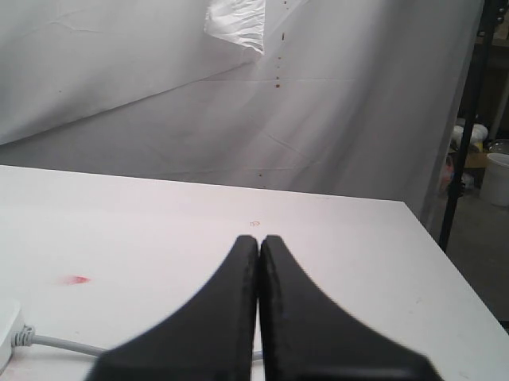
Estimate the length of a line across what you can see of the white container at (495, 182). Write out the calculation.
Physical size ≈ 32.7 cm
Edge pixels: (494, 153), (494, 204)
Size in the image = 204 - 153 = 51 px
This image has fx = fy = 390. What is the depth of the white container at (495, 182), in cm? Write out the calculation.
Distance = focal length * physical size / size in the image = 390 * 32.7 / 51 = 250.1 cm
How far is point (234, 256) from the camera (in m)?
0.100
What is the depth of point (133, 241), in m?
0.518
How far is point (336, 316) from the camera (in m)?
0.073
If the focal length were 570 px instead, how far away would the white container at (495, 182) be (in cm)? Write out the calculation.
Distance = focal length * physical size / size in the image = 570 * 32.7 / 51 = 365.5 cm
